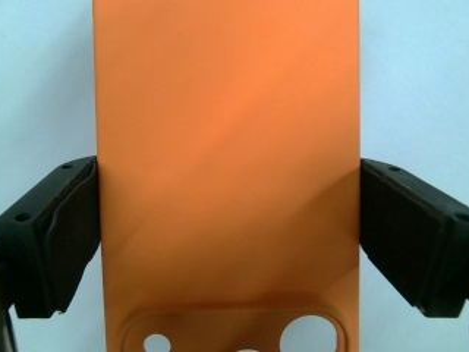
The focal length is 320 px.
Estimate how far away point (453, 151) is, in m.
0.162
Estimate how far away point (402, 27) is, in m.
0.158
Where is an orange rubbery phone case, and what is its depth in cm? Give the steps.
Pixel: (229, 74)
Opposite edges: (101, 175), (358, 175)
Apparent span = 358 - 101 = 257 px
Actual span ~ 6.9 cm
Depth = focal length * actual span / apparent span = 320 * 6.9 / 257 = 8.6 cm
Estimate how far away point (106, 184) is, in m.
0.084
